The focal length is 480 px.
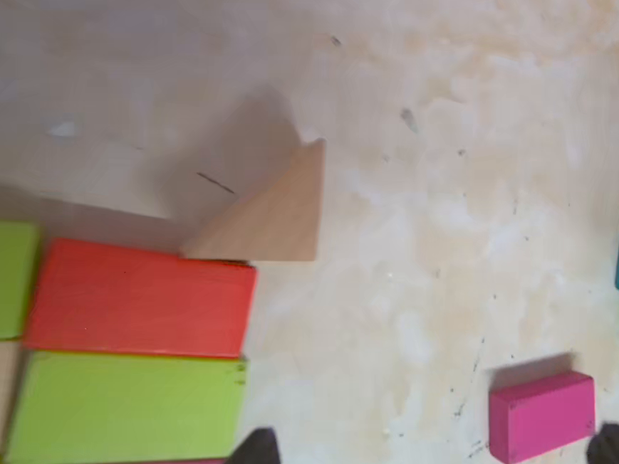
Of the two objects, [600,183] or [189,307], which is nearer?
[189,307]

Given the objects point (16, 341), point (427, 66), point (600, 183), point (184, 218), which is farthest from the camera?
point (600, 183)

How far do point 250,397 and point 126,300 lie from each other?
0.190ft

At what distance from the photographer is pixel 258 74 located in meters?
0.193

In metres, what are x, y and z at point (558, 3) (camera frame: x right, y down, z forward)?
(0.140, -0.122, 0.240)

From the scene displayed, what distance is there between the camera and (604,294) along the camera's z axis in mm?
255

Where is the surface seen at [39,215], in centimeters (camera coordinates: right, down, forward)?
(-8.0, -0.6, 17.6)

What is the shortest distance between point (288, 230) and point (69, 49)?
89 millimetres

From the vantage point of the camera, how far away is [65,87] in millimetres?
176

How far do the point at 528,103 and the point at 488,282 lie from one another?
92mm

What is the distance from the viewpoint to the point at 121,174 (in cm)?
18.2

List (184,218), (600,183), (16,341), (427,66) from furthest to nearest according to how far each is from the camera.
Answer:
(600,183), (427,66), (184,218), (16,341)

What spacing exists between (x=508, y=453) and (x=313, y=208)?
146 mm

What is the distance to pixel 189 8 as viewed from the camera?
18.5 centimetres

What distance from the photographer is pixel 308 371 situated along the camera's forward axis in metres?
0.203

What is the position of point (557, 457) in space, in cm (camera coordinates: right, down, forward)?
(13.3, 11.4, 24.6)

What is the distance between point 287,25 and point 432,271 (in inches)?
4.64

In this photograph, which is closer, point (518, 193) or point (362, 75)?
point (362, 75)

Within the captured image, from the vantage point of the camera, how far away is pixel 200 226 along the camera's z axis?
0.189 meters

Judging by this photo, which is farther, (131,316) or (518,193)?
(518,193)

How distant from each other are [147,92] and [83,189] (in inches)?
1.43

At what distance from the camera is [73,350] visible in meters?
0.167

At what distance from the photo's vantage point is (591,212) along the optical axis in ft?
0.822
